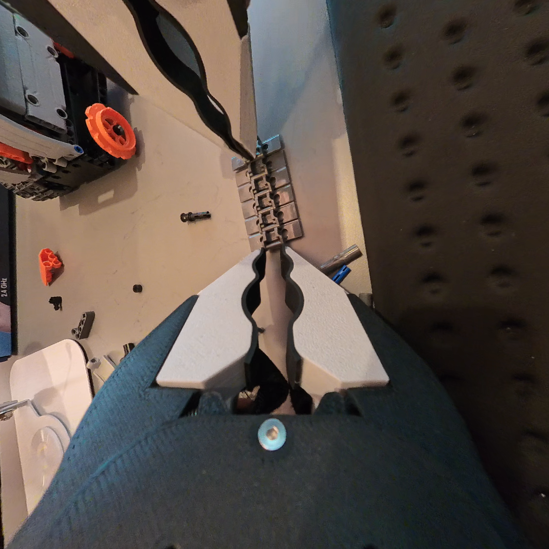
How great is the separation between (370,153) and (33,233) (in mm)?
386

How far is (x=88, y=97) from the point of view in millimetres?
200

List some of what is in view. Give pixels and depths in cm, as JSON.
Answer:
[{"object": "dark dimpled mat", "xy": [460, 208], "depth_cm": 10.0}, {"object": "black pin", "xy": [195, 216], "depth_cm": 17.7}, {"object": "grey axle", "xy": [341, 260], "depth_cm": 13.3}]

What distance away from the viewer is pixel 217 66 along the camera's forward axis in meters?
0.098

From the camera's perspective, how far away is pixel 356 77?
121 mm

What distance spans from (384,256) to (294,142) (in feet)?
0.314

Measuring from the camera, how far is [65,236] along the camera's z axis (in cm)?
25.7

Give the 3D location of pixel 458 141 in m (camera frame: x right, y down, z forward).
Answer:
(0.080, -0.058, 0.101)

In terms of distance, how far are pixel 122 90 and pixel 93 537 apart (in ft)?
1.006

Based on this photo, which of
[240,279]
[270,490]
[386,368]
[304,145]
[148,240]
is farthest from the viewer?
[148,240]

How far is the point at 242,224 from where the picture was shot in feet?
0.549

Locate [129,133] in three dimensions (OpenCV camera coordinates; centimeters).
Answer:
(-12.8, -12.4, 20.3)

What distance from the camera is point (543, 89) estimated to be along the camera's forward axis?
0.296ft

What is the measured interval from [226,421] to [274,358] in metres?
0.108

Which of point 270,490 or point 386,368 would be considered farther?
point 386,368

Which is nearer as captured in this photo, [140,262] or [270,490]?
[270,490]

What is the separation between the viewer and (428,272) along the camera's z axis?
0.105 m

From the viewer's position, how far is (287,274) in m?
0.122
